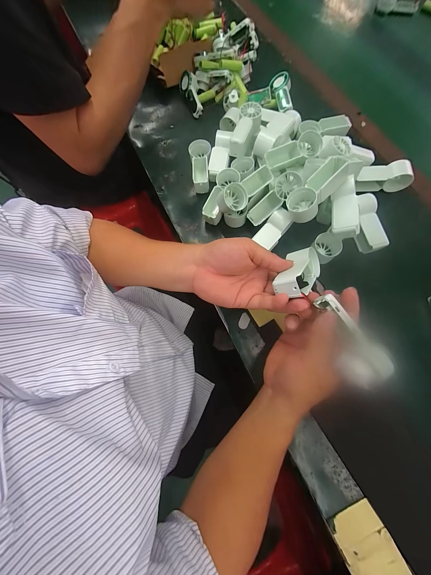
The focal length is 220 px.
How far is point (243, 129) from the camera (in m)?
0.356
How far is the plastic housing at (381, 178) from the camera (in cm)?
36.7
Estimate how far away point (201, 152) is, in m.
0.379
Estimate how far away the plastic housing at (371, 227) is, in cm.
34.5
